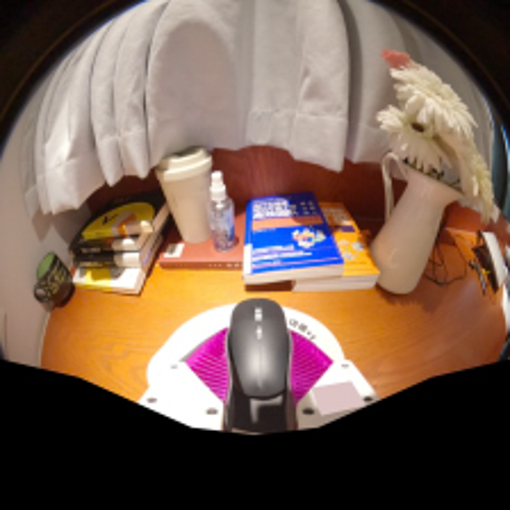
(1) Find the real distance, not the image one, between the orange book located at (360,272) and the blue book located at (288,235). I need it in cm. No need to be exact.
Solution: Approximately 13 cm.
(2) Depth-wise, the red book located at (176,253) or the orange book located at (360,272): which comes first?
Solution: The orange book is the nearer one.
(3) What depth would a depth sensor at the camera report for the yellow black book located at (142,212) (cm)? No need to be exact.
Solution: 32 cm, roughly.
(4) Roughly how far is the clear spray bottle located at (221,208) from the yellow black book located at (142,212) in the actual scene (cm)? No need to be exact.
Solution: 17 cm or so.
